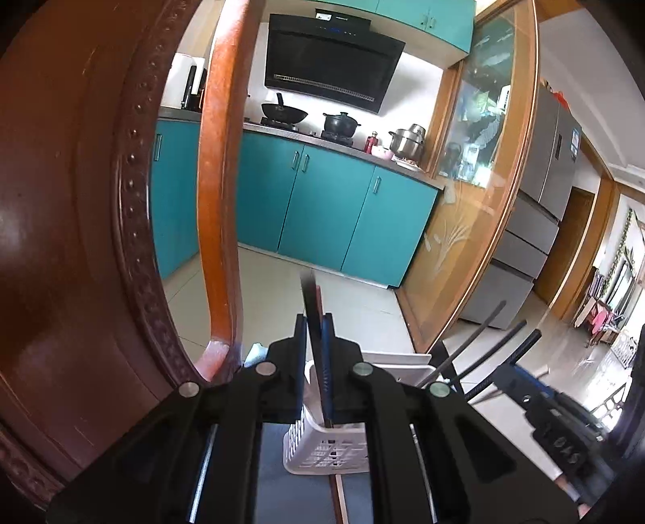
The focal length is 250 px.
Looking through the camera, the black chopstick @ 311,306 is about 11.4 cm away.
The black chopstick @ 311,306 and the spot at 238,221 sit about 143.8 cm from each other.
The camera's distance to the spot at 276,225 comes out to 145.9 cm.
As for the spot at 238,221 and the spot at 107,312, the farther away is the spot at 238,221.
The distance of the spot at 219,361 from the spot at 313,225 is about 126.2 cm.
